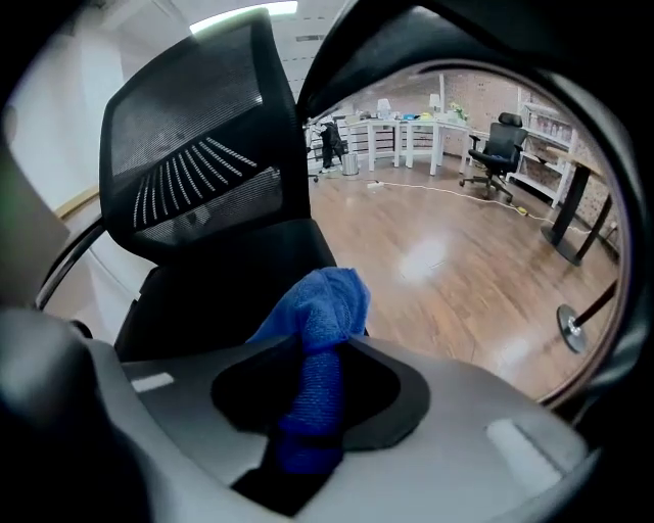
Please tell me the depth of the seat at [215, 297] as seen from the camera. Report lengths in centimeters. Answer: It's roughly 22.1 cm from the lens.
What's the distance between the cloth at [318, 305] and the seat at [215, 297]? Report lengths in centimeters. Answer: Roughly 21.4 cm.
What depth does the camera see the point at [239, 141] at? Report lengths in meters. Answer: Roughly 0.192 m.
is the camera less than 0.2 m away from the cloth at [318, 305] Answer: yes
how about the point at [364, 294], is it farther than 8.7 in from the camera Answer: no
